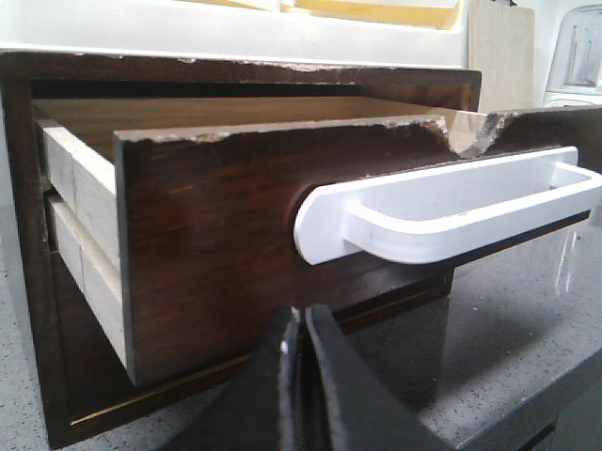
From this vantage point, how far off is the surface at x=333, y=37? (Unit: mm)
approximately 299 millimeters
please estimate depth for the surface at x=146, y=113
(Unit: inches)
approximately 10.7 inches
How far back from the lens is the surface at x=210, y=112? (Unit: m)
approximately 0.298 meters
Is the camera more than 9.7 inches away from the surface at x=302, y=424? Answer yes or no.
no
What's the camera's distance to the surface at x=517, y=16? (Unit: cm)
approximately 122.1 centimeters
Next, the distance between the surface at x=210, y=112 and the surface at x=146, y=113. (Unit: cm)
approximately 4.2 centimeters
